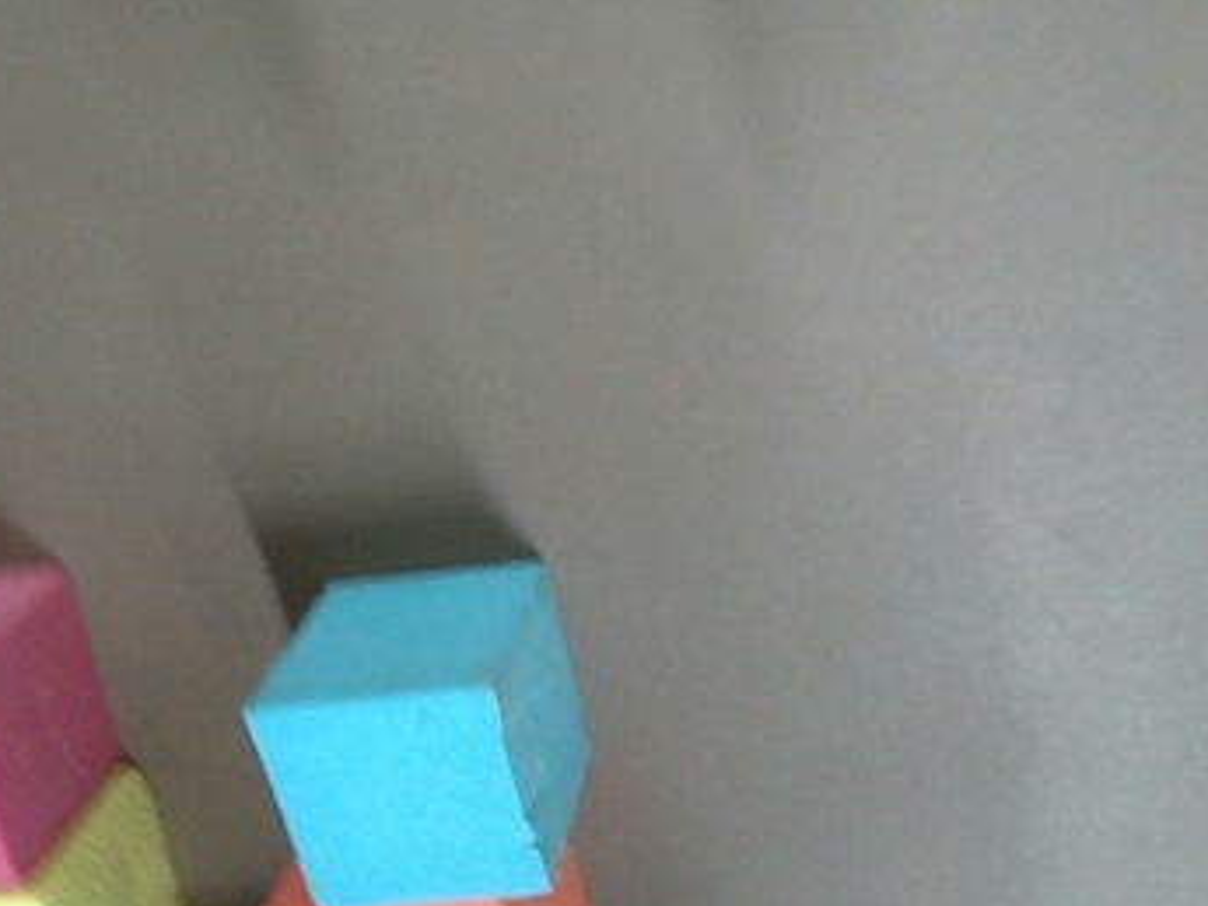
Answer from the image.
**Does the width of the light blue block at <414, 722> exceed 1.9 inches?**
Yes

